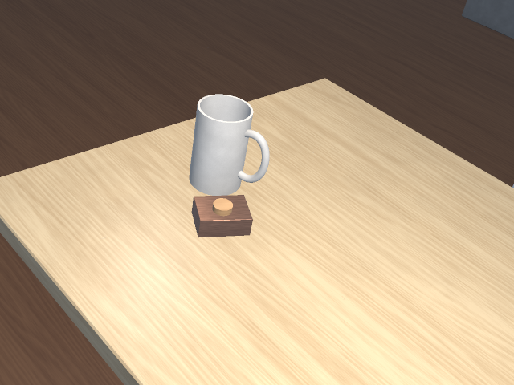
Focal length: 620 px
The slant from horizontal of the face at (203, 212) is 1 deg.
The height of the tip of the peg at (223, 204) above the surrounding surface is 8 mm.
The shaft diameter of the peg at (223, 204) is 24 mm.
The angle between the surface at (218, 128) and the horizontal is 90 deg.
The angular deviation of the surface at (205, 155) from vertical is 0 deg.
